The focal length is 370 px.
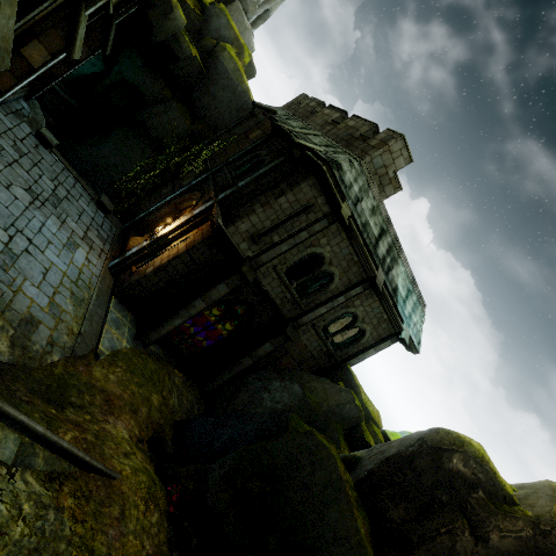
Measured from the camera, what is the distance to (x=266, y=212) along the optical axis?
45.2 feet

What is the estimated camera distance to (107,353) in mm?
12486

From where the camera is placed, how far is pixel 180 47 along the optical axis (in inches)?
741

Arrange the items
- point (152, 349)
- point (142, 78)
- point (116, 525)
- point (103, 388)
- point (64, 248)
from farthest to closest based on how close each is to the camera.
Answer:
point (142, 78) → point (152, 349) → point (64, 248) → point (103, 388) → point (116, 525)

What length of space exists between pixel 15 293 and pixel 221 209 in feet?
25.7

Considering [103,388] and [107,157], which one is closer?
[103,388]

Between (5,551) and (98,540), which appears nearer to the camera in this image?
(5,551)

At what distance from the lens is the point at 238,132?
21.3 m

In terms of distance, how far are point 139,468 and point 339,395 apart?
375 inches

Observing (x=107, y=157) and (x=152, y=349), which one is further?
(x=107, y=157)

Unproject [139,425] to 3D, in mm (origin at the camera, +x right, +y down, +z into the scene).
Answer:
(-4103, 4292, 11107)

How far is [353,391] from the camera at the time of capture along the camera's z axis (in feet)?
58.4

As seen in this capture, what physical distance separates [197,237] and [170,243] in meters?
1.68

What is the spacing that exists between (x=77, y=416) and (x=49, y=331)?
3.15m

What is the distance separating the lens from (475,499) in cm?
961

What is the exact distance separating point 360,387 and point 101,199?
1541 cm

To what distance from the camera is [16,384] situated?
28.6 ft

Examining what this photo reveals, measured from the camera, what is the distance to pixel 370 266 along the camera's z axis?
15.8 meters

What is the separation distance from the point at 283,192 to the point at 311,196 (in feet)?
3.53

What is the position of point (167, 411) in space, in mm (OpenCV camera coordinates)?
(-3828, 4524, 12971)

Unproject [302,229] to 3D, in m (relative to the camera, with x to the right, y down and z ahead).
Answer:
(0.91, -1.95, 14.40)

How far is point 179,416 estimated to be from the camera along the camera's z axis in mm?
13699

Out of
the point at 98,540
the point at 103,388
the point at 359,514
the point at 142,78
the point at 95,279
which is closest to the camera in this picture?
the point at 98,540
